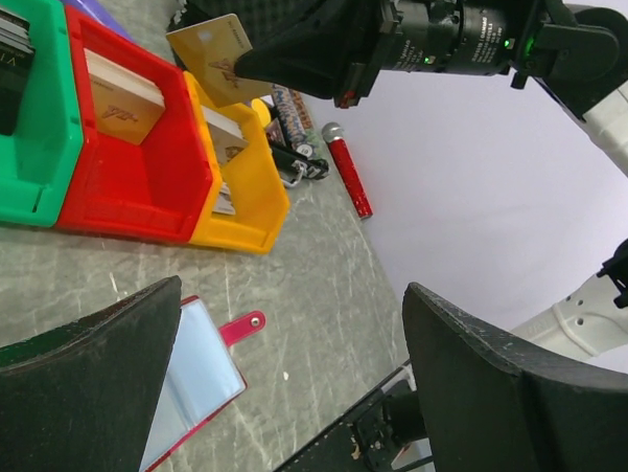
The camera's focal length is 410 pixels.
Input: Is pixel (362,53) less than 20 cm away from where the picture was taken?
Options: Yes | No
Output: No
Input: Range to pixel (260,132)?
Options: 50.8 cm | 28.4 cm
Output: 50.8 cm
Input: distance from camera to pixel (122,204)?
Options: 32.4 cm | 69.2 cm
Output: 32.4 cm
Input: What's the depth to pixel (288,7)?
Options: 27.9 cm | 70.0 cm | 110.8 cm | 44.2 cm
Output: 70.0 cm
Input: How far does pixel (113,224) lie from the point of view of this shot?
Options: 22.2 cm | 32.4 cm
Output: 32.4 cm
Input: Estimate the camera's range to pixel (222,400).
Options: 35.6 cm | 55.2 cm
Output: 35.6 cm
Input: depth of pixel (42,228)
Options: 63.9 cm | 31.0 cm | 91.9 cm | 44.5 cm
Output: 31.0 cm
Input: Distance from pixel (260,132) to pixel (288,7)?
Options: 32.6 cm | 71.6 cm
Output: 32.6 cm
